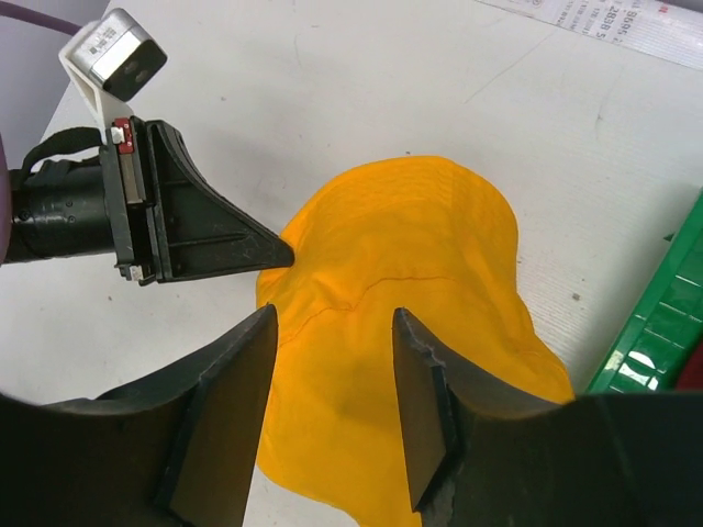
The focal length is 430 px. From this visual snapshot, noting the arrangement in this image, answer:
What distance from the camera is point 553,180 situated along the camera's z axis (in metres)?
0.39

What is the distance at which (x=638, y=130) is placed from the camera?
37.3 centimetres

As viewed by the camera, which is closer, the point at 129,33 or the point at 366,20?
the point at 129,33

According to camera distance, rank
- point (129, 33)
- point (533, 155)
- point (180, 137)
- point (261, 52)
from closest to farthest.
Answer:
point (129, 33) < point (180, 137) < point (533, 155) < point (261, 52)

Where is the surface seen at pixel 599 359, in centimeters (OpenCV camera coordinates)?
(21.1, 7.6, 36.3)

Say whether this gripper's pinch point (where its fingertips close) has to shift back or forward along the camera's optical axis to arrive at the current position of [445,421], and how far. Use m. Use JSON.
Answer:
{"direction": "back", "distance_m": 0.073}

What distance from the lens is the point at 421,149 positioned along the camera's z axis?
0.43m

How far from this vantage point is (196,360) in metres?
0.10

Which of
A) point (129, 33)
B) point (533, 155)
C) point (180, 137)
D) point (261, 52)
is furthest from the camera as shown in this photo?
point (261, 52)

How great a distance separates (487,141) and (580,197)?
0.329 ft

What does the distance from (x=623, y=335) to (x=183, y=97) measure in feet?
1.78

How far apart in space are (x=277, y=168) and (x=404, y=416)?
40.8 cm

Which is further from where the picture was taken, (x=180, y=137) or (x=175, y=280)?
(x=180, y=137)

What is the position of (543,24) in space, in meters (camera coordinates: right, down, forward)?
(0.185, -0.237, 0.410)

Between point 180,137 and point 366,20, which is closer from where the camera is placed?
point 180,137

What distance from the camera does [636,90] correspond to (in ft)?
1.24

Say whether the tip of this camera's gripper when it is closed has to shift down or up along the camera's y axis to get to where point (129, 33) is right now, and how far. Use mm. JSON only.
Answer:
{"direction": "up", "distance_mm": 152}

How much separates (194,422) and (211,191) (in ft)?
0.76

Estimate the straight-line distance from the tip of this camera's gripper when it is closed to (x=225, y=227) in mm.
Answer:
161

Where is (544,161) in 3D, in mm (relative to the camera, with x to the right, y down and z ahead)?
(178, -100, 395)

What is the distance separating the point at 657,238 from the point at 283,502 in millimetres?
431

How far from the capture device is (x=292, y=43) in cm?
49.9

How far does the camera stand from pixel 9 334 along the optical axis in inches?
23.65

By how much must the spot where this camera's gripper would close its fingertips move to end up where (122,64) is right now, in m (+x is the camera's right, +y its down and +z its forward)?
(-0.126, -0.135, 0.096)

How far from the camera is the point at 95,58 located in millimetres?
241

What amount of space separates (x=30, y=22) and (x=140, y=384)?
72.6 cm

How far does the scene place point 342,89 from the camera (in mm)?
472
